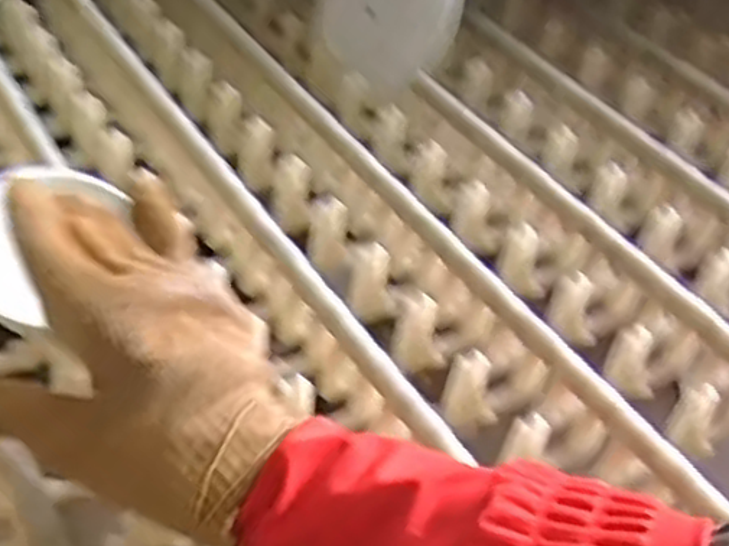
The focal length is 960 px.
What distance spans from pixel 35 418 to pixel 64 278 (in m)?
0.064

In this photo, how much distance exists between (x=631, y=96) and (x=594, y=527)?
560 mm

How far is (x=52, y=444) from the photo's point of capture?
0.416 metres

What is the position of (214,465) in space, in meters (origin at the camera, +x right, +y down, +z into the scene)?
(-0.064, 0.082, 0.399)

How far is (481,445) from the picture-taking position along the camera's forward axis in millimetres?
595

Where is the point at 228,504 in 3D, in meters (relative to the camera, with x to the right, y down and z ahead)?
(-0.058, 0.098, 0.399)

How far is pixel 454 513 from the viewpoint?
37.5 cm

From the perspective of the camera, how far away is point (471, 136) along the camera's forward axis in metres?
0.773

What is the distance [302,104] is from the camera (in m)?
0.763

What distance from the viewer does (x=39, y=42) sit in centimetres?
79.7

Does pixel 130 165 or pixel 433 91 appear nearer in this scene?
pixel 130 165

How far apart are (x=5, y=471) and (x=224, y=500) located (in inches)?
6.15

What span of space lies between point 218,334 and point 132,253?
58 mm

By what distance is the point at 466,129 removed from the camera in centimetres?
77.5

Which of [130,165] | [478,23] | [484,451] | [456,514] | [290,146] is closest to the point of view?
[456,514]

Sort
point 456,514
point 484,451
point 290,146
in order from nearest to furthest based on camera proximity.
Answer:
point 456,514, point 484,451, point 290,146

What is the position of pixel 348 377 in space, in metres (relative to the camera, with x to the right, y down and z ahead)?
(-0.010, 0.065, 0.595)

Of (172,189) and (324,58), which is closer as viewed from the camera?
(172,189)

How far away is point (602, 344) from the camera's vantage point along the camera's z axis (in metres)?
0.660

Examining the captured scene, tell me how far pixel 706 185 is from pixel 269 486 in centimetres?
46.3

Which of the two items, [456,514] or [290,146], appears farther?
[290,146]

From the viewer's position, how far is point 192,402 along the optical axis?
40.2 centimetres

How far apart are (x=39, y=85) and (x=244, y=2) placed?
21.5 cm
